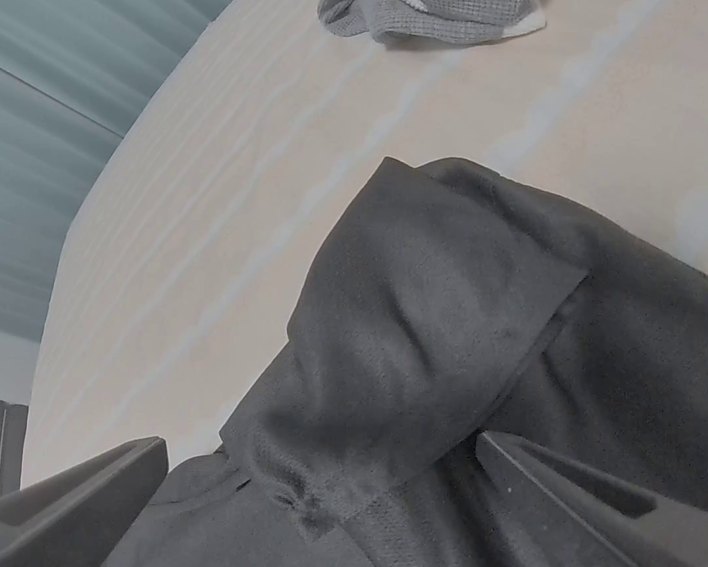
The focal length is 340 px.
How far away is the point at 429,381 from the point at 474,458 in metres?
0.031

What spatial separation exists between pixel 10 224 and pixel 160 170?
151.9cm

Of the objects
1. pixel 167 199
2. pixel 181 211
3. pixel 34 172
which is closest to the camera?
pixel 181 211

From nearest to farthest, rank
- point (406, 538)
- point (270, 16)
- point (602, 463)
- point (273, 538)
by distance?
point (602, 463)
point (406, 538)
point (273, 538)
point (270, 16)

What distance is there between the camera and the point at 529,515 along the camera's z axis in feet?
0.221

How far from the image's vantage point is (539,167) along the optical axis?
127 millimetres

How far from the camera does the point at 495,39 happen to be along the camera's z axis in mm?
155

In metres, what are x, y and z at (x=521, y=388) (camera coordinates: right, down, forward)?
(0.055, 0.034, 0.104)

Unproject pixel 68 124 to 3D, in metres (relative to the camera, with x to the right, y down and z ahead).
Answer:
(-1.114, -0.629, 0.980)

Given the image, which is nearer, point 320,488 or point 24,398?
point 320,488

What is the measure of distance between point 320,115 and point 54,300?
3.208 ft

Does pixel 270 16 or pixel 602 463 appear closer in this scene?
pixel 602 463

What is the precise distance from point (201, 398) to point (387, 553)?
0.147 metres

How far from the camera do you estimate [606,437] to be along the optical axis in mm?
85

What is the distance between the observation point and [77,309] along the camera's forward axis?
48.8 centimetres

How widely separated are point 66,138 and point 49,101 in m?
0.171

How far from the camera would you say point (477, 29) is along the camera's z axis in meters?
0.153

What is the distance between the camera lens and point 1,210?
1051 mm

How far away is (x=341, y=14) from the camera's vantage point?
25.4 cm

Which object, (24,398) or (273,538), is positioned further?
(24,398)

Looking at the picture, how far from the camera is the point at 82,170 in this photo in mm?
1139

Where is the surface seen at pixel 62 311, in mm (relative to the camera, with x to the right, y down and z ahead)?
(-645, 67, 594)

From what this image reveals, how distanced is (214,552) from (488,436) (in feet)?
0.541
